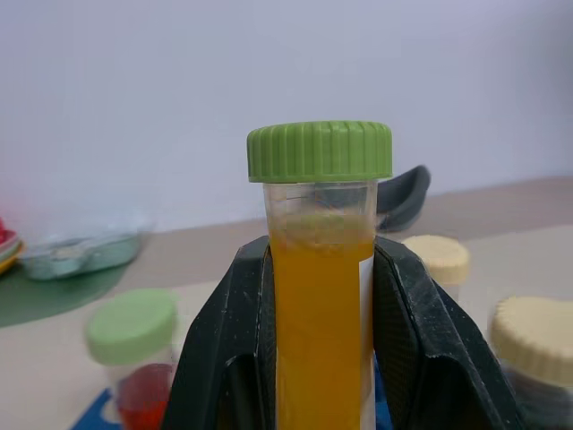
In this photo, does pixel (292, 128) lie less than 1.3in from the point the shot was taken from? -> nope
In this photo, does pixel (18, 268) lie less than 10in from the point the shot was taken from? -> nope
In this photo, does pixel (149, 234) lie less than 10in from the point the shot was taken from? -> nope
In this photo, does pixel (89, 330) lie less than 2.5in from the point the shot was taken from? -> nope
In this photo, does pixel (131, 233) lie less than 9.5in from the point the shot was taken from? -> nope
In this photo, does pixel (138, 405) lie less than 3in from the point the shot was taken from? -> nope
